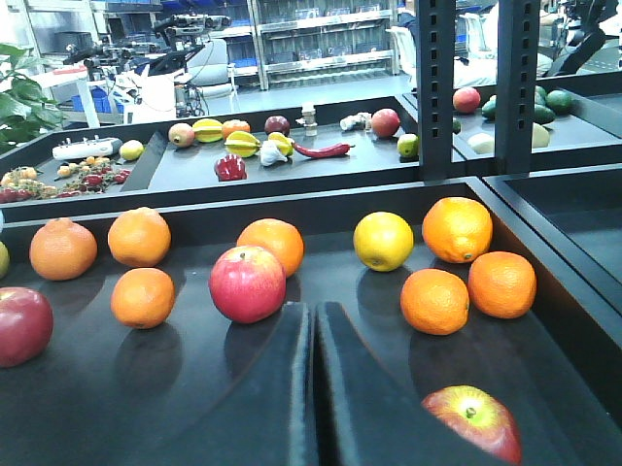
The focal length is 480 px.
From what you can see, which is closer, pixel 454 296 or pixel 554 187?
pixel 454 296

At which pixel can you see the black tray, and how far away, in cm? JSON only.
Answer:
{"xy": [88, 409], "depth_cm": 50.7}

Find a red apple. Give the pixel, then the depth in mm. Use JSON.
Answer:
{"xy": [248, 282], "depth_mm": 577}

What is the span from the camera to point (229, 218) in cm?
83.4

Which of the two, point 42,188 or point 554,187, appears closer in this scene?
point 554,187

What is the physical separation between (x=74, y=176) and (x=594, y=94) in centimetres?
155.6

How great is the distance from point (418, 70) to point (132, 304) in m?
0.544

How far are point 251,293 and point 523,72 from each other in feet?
1.761

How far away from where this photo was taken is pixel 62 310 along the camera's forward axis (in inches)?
27.78

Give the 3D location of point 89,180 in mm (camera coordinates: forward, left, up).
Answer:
(1222, 549, 103)

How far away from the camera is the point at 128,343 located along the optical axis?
60.8 centimetres

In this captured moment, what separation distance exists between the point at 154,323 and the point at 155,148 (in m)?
0.963

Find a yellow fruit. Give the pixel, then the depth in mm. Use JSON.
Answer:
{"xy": [384, 240], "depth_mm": 659}

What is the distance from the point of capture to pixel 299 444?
6.4cm

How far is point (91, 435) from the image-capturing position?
1.556 feet

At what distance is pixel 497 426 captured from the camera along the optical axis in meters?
0.338

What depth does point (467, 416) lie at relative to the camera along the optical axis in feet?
1.132

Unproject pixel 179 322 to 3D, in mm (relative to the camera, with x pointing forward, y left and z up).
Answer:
(637, 170, -133)

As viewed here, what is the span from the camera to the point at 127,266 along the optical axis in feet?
2.669

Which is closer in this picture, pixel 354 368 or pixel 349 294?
pixel 354 368
